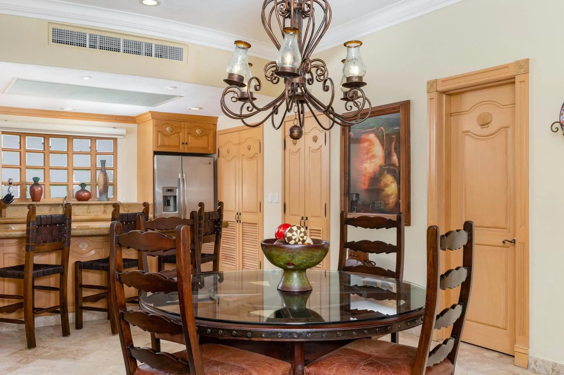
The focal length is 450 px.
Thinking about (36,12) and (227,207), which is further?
(227,207)

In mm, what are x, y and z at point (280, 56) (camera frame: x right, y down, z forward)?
(-9, -598, 2043)

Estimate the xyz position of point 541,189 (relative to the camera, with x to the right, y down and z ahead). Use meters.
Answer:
(1.64, 0.01, 2.84)

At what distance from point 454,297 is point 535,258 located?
781 mm

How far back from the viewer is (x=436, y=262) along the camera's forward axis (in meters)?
1.42

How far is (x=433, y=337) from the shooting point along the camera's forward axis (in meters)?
3.41

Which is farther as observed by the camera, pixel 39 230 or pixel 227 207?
pixel 227 207

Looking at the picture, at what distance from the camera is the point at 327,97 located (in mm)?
4484

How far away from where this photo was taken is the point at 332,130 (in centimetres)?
432

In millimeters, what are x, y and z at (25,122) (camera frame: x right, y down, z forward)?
(-3529, -892, 6184)

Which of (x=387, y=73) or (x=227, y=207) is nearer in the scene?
(x=387, y=73)

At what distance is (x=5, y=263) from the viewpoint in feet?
11.7

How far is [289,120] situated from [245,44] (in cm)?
259

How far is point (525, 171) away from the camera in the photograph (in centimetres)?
290

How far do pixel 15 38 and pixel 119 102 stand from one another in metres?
2.25

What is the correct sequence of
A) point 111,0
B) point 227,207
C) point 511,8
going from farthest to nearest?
point 227,207 > point 111,0 > point 511,8

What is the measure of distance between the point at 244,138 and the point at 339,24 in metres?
2.35

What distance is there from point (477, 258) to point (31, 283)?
3244 millimetres

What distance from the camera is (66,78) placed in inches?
159

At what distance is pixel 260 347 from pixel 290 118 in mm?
3284

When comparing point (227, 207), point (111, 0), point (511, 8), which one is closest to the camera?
point (511, 8)

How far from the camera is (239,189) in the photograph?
20.0ft

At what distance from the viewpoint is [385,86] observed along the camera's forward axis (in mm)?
3828
